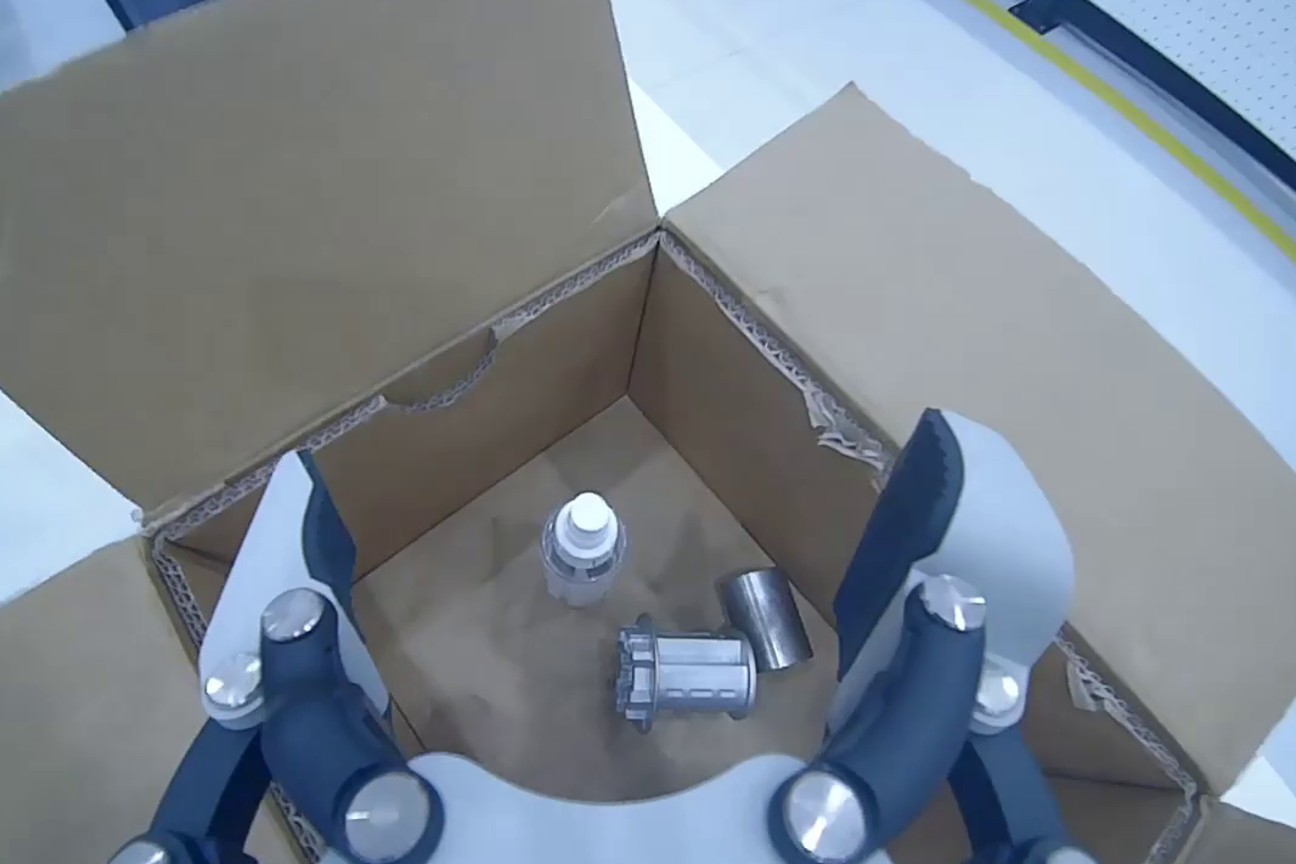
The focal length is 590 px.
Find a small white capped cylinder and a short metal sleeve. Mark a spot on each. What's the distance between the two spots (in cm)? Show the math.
Small white capped cylinder: at (581, 554), depth ~ 24.4 cm
Short metal sleeve: at (767, 614), depth ~ 31.4 cm
Gap in the image plane ~ 10.6 cm
Depth gap = 31.4 - 24.4 = 7.0 cm
Straight-line distance = sqrt(gap in the image plane**2 + depth gap**2) = sqrt(10.6**2 + 7.0**2) = 12.7 cm
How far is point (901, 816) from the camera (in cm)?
6.1
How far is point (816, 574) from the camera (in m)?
0.326
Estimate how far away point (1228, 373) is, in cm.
125.4
